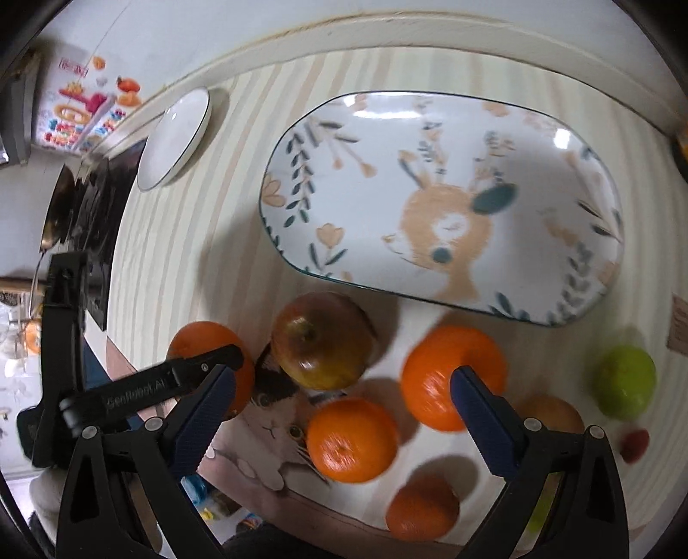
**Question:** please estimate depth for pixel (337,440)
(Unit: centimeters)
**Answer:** Roughly 14.6 cm.

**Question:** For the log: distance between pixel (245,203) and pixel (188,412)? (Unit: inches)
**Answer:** It comes to 8.4 in.

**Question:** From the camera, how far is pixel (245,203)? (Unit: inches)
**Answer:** Approximately 9.4 in.

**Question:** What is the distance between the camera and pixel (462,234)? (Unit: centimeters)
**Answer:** Estimated at 16.3 cm.

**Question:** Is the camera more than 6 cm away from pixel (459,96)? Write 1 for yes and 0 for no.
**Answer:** 1

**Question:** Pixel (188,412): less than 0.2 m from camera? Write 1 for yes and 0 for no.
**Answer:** 1

